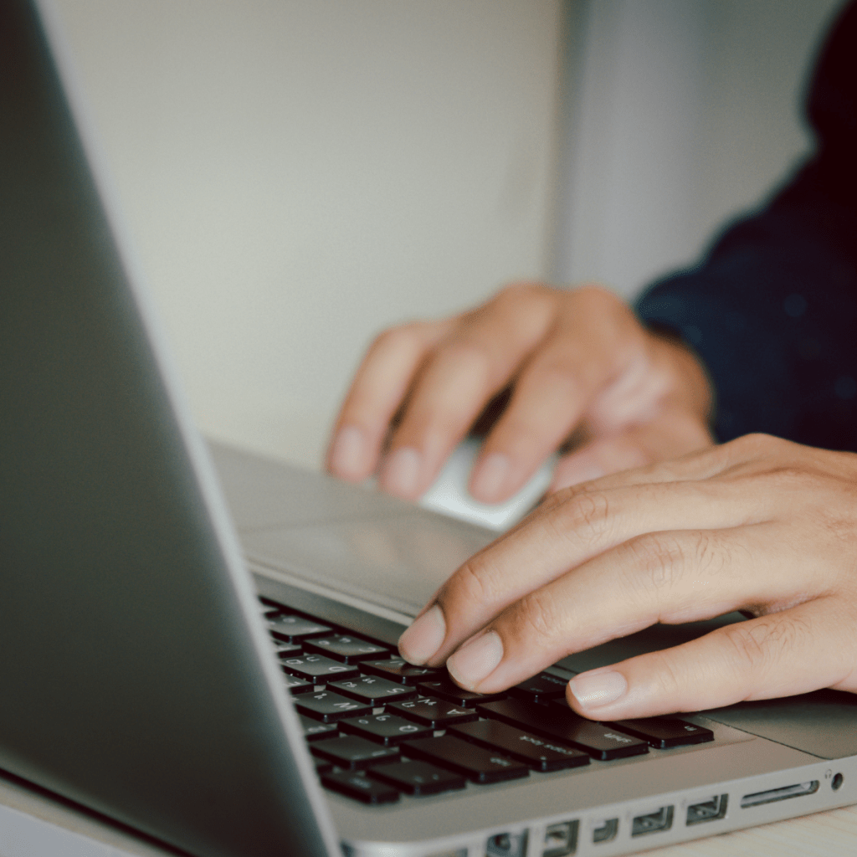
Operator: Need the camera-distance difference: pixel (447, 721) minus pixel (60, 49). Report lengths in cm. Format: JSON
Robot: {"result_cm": 9.3}
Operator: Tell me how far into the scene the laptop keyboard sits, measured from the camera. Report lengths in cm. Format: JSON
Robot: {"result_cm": 34.9}
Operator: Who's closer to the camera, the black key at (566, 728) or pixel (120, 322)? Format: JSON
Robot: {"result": "pixel (120, 322)"}
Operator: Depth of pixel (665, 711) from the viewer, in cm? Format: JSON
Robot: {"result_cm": 36.5}
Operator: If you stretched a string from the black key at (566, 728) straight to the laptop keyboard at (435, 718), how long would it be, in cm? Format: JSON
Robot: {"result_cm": 3.1}
